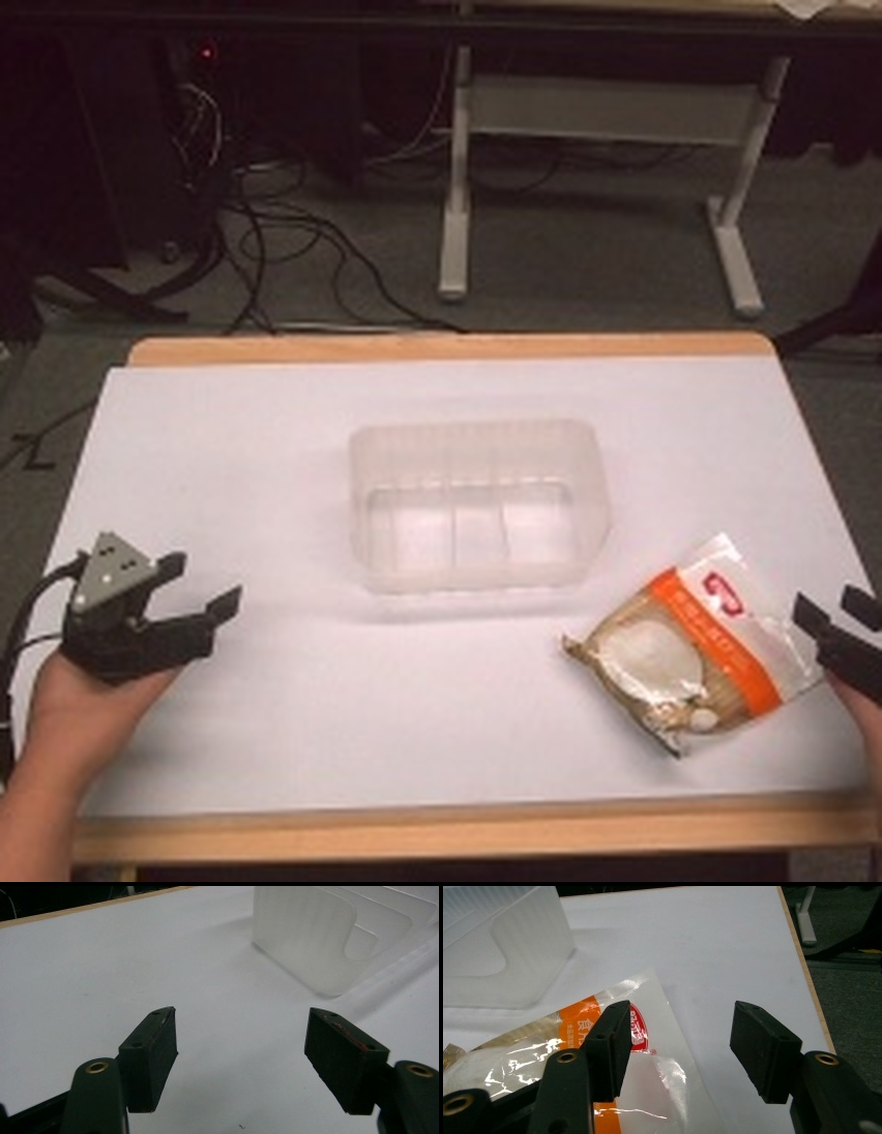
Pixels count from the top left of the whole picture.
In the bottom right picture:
**Question:** In this photo, does the packet seen at 542,1046 lie less than 9 cm from the point the shot was taken from?
**Answer:** No

**Question:** ok so the spot at pixel 674,1104 and the spot at pixel 509,1004, which one is further away from the camera in this shot
**Answer:** The spot at pixel 509,1004

**Question:** I need to know which is nearer the camera, the spot at pixel 881,1003 or the spot at pixel 778,952.
**Answer:** The spot at pixel 778,952

